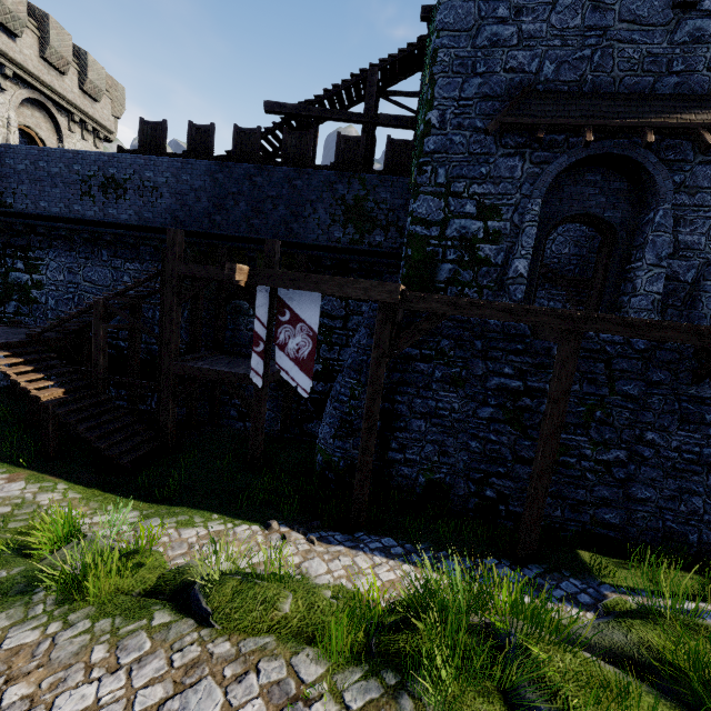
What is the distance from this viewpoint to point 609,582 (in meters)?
7.95

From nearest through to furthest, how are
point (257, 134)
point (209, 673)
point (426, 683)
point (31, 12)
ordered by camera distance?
1. point (426, 683)
2. point (209, 673)
3. point (257, 134)
4. point (31, 12)

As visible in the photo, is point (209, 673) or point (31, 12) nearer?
point (209, 673)

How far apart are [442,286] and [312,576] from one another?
8.10 metres

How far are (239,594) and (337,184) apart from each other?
12.3 m

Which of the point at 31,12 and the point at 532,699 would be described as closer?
the point at 532,699

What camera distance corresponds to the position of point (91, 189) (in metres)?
13.9

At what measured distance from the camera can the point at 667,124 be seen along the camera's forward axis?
8.36 metres

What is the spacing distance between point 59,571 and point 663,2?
16827mm

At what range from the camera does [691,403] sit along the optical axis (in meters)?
9.12

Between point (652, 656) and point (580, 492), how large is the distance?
241 inches

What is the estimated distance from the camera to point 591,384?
9617 mm

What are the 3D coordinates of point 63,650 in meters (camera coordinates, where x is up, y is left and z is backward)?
(-3.22, 3.19, -3.88)

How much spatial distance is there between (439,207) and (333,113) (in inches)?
268

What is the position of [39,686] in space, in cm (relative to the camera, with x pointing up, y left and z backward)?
(-325, 311, -350)

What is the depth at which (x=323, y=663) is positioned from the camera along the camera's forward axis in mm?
3514

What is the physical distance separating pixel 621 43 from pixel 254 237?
465 inches

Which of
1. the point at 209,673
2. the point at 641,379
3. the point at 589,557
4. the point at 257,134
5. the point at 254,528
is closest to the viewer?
the point at 209,673

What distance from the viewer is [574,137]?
30.8 ft

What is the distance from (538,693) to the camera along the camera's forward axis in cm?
305

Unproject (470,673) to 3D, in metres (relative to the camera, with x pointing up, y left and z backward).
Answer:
(-2.92, -1.06, -3.27)

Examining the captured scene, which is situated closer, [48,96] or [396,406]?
[396,406]

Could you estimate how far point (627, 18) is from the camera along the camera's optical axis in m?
8.84
